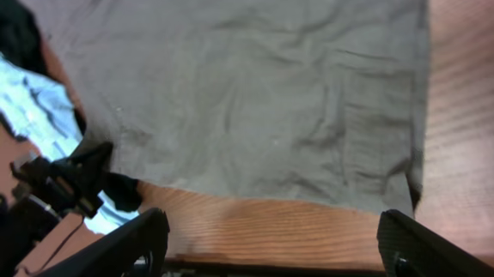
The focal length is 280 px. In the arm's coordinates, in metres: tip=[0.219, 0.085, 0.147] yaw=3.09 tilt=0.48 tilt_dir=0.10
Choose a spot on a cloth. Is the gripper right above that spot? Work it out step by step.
Cloth: pixel (247, 69)
Going straight down, the gripper lands at: (365, 83)
Gap right in the picture ~ -0.111 m
Gap up in the picture ~ -0.009 m, ignoring height (the point only appears above the landing spot because of the viewpoint)
Picture right, in the arm's axes = (cos(yaw), sin(yaw)) = (cos(3.09), sin(3.09)) = (-0.999, 0.052)
Picture up, in the arm's axes = (-sin(yaw), cos(yaw)) = (-0.052, -0.999)
Move = gap right * picture right + gap up * picture up = -0.111 * (-0.999, 0.052) + (-0.009) * (-0.052, -0.999) = (0.111, 0.003) m
Goal = tip + move = (0.219, 0.085) + (0.111, 0.003) = (0.330, 0.088) m
Distance to move = sqrt(0.111**2 + 0.003**2) = 0.111 m
Lined up (within 0.02 m)? 0.111 >= 0.02, so no
